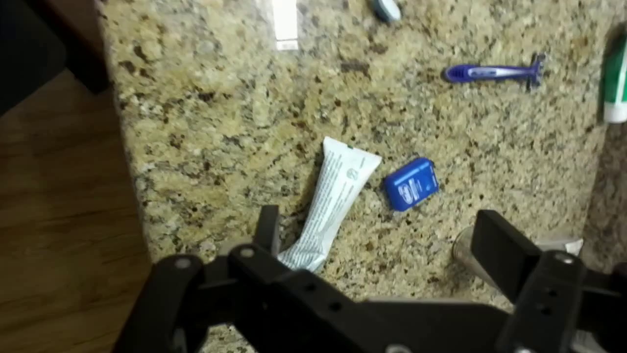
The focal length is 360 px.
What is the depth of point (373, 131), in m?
0.34
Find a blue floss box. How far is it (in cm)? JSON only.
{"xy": [412, 184], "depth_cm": 35.6}
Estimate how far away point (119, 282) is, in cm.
120.7
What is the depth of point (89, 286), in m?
1.18
